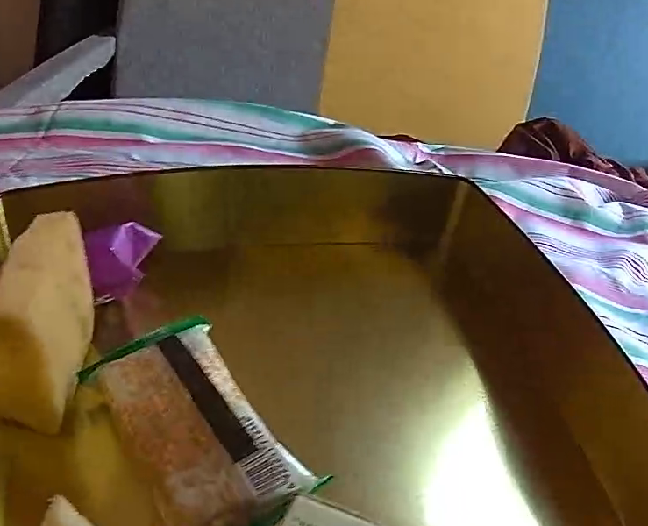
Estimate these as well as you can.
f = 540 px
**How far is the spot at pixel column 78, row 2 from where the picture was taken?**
Approximately 0.900 m

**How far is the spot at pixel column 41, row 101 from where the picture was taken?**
Approximately 0.626 m

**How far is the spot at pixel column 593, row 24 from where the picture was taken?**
Approximately 0.884 m

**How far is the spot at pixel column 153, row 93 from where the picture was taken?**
Approximately 0.925 m

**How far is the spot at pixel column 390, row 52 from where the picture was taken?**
Approximately 0.906 m

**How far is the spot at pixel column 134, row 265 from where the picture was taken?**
Approximately 0.250 m

